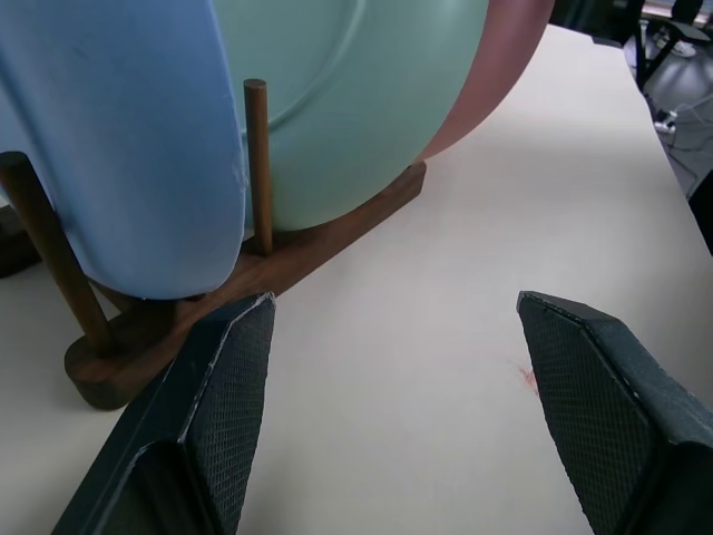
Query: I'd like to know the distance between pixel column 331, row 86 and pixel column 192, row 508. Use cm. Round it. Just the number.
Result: 15
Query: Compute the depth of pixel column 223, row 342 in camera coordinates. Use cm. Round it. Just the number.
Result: 7
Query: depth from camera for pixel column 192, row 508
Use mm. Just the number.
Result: 61
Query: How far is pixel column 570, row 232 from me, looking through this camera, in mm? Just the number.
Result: 264
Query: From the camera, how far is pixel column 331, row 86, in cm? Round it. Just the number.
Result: 16
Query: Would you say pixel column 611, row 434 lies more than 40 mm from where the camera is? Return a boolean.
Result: true
